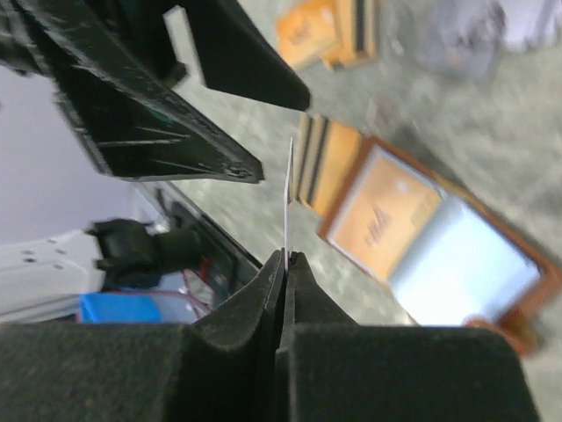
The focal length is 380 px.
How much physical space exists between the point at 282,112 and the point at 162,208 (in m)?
0.35

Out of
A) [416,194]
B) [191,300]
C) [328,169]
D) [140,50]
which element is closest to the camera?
[140,50]

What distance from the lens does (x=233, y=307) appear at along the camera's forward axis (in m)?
0.09

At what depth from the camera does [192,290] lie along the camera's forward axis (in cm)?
62.5

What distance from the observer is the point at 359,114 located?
1.027 ft

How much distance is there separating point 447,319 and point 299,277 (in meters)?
0.19

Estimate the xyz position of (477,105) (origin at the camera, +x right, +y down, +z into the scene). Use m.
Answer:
(0.126, -0.068, 0.236)

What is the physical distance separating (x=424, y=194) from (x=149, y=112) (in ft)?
0.59

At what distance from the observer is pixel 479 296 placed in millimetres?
238

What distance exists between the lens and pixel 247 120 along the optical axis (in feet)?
1.46

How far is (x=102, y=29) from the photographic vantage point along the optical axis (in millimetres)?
157

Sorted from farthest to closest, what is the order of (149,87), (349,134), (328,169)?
1. (328,169)
2. (349,134)
3. (149,87)

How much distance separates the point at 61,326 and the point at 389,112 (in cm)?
28.8

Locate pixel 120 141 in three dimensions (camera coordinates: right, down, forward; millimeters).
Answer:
(-80, -35, 194)

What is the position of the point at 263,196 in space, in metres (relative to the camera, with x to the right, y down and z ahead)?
(-0.019, -0.017, 0.440)

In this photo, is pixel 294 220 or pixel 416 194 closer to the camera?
pixel 416 194

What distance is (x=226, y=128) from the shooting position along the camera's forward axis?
48.4cm

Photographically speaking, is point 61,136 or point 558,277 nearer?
point 558,277

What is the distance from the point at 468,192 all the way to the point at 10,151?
26.92 inches

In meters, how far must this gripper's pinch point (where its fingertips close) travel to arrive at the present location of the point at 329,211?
0.17

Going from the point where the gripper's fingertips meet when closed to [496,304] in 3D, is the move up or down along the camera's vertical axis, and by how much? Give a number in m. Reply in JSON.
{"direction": "down", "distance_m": 0.040}

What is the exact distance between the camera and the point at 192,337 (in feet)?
0.12

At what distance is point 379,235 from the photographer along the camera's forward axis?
28.9cm

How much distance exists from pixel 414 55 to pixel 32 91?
0.60 metres

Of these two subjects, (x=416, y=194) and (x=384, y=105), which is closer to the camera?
(x=416, y=194)

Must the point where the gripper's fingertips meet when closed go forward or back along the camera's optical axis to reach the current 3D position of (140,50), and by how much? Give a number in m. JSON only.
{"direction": "forward", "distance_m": 0.056}

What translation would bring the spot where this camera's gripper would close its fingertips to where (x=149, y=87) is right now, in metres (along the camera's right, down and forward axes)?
(-0.060, -0.071, 0.018)
